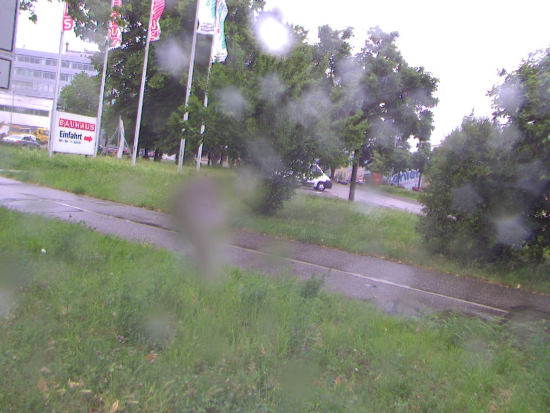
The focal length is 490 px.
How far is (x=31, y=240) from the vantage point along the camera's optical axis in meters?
6.70

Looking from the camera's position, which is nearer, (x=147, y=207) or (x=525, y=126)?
(x=525, y=126)

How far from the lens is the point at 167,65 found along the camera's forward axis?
1791 inches

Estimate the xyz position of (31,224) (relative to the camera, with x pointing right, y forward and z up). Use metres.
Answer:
(-3.91, 8.22, -0.27)

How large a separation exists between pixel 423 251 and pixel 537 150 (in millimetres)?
3028

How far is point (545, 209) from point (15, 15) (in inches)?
382

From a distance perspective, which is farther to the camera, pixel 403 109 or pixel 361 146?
pixel 403 109

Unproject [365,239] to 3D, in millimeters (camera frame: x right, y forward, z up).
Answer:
(2053, 11148, -706)

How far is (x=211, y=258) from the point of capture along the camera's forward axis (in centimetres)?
792

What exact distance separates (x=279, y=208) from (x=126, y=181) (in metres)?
6.44

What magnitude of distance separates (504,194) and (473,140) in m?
1.15

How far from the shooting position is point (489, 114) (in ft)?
34.3

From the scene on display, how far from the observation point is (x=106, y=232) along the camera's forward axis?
852 cm

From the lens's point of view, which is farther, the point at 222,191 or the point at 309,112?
the point at 222,191

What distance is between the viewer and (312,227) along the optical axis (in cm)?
1223

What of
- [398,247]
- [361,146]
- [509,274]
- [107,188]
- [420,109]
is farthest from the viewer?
[420,109]

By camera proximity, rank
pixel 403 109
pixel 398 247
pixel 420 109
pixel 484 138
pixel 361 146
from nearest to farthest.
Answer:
pixel 484 138 → pixel 398 247 → pixel 361 146 → pixel 403 109 → pixel 420 109

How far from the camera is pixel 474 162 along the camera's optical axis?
9.43 meters

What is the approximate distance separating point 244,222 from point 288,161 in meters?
2.49

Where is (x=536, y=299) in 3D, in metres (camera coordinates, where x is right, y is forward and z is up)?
(4.06, 7.50, -1.39)

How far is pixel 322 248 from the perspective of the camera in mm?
10226

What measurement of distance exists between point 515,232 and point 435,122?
12.6 meters

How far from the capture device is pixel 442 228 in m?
9.81
